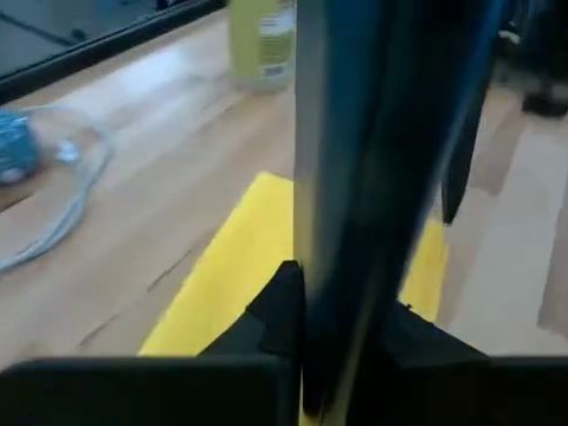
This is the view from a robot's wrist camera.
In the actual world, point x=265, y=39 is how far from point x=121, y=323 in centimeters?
30 centimeters
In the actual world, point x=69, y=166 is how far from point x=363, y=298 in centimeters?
35 centimeters
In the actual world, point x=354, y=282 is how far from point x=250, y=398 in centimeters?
3 centimeters
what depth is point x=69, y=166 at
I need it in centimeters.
34 centimeters
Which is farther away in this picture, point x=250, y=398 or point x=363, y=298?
Point x=363, y=298
